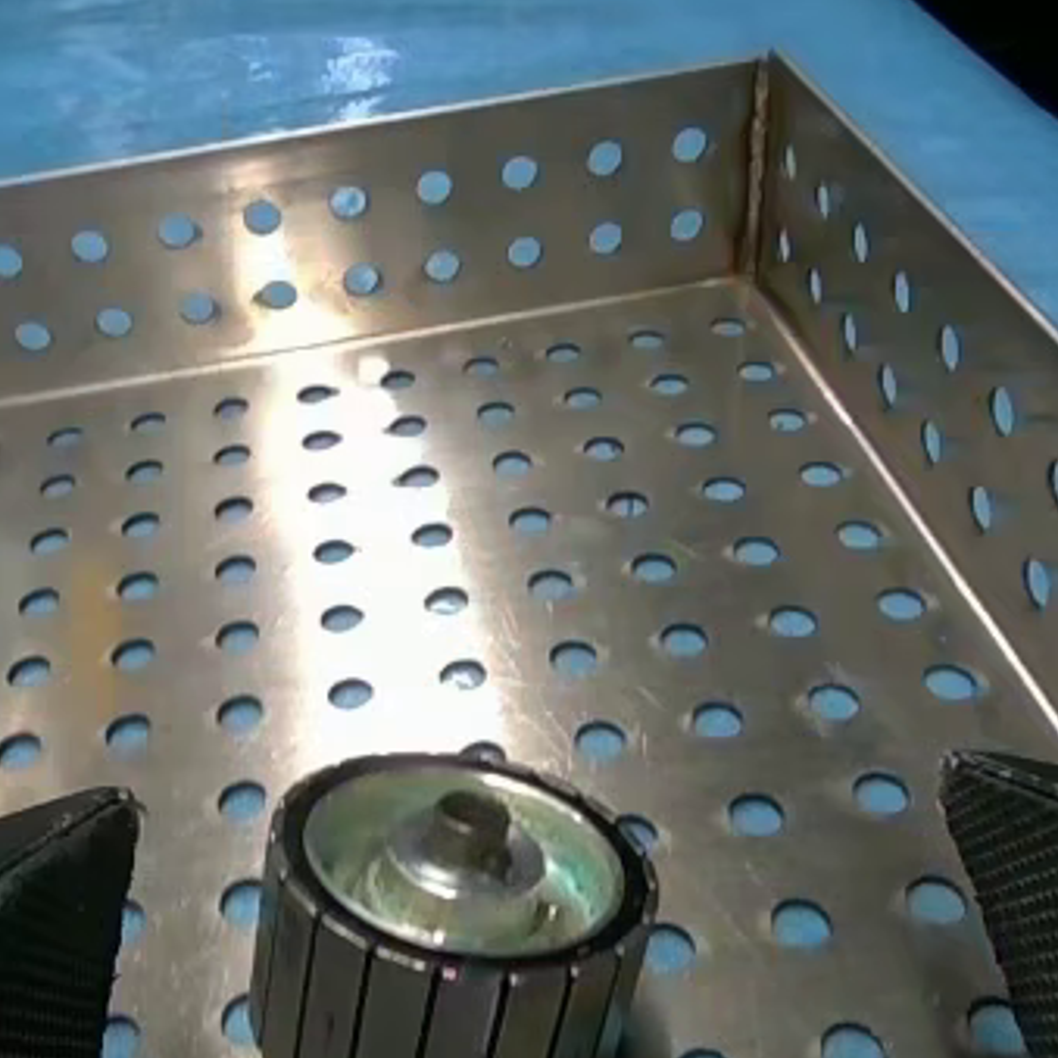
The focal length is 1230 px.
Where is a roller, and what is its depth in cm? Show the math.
Pixel: (450, 953)
Opposite edges: (260, 926), (630, 1000)
Span in the image = √((630 - 260)² + (1000 - 926)²) = 377 px
True span ≈ 3.5 cm
Distance = focal length · true span / span in the image = 1230 · 3.5 / 377 = 11.4 cm
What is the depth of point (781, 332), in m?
0.221
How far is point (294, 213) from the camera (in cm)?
21.5
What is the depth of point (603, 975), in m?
0.109
